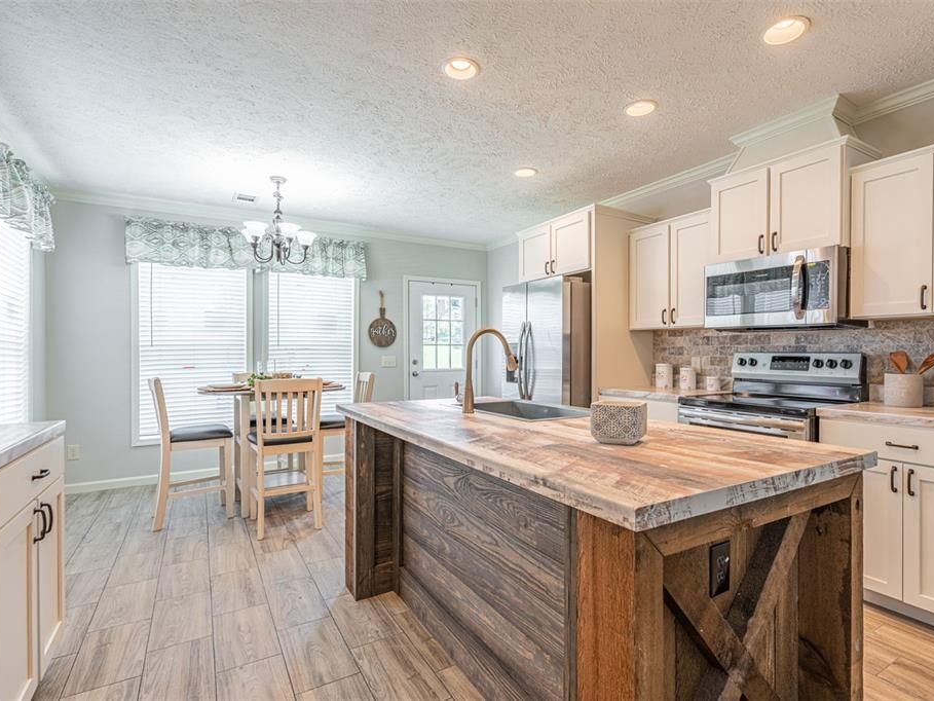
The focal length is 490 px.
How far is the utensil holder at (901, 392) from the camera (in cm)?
237.7
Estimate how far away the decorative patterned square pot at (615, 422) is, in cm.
138.8
